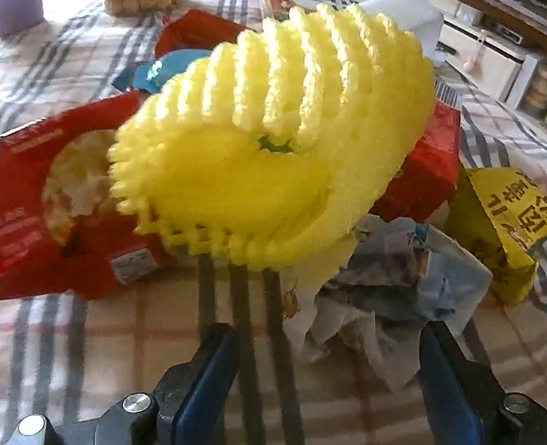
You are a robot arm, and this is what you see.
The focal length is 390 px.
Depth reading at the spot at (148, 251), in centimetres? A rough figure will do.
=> The spot at (148, 251) sits about 13 cm away.
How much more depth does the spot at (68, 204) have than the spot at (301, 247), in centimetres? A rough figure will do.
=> Estimated 3 cm.
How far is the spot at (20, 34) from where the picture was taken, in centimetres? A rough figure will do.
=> It's roughly 31 cm from the lens.
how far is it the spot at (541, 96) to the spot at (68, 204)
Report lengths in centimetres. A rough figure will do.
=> Estimated: 147 cm.
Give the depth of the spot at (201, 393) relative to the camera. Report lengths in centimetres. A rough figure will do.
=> That's 8 cm.
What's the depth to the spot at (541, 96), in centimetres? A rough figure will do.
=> Estimated at 108 cm.
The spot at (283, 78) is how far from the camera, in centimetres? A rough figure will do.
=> Maybe 8 cm.
